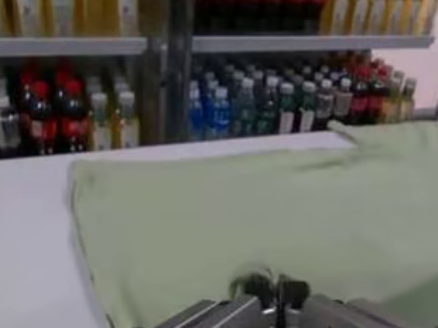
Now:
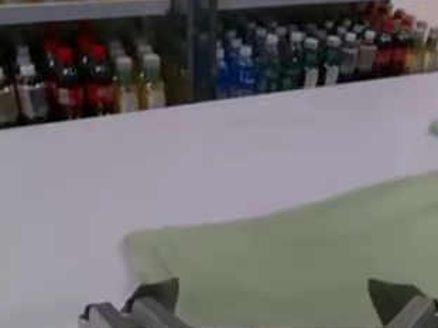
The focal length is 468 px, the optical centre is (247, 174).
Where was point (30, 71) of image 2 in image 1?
[4, 102]
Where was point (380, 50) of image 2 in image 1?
[356, 97]
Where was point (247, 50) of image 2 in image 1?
[223, 91]
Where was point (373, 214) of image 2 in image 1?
[276, 267]
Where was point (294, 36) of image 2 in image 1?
[270, 80]
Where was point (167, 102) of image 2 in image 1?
[140, 139]
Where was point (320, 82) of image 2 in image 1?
[294, 126]
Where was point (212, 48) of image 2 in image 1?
[185, 89]
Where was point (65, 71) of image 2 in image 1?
[39, 104]
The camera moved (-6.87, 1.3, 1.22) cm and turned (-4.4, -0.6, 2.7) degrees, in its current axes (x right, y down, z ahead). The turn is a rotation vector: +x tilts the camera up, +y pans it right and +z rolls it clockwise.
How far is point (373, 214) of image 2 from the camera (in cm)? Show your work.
In image 1: (276, 267)
Lens distortion: small
Without the rotation = (276, 267) rotated by (4.4, 0.6, -2.7) degrees = (284, 229)
Disparity in x = 284 - 373 = -89 px
Pixels from centre = 284 - 247 = 37 px
Depth = (focal length * move right - pixels from centre * move ahead) / disparity = (468 * (-6.87) - 37 * 1.22) / (-89) = (-3215.16 - 45.14) / (-89) = -3260.3 / (-89) = 36.6 cm
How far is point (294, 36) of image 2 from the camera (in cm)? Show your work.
In image 1: (270, 80)
Lens distortion: small
Without the rotation = (270, 80) rotated by (4.4, 0.6, -2.7) degrees = (270, 41)
Disparity in x = 270 - 294 = -24 px
Pixels from centre = 270 - 247 = 23 px
Depth = (focal length * move right - pixels from centre * move ahead) / disparity = (468 * (-6.87) - 23 * 1.22) / (-24) = (-3215.16 - 28.06) / (-24) = -3243.22 / (-24) = 135.1 cm
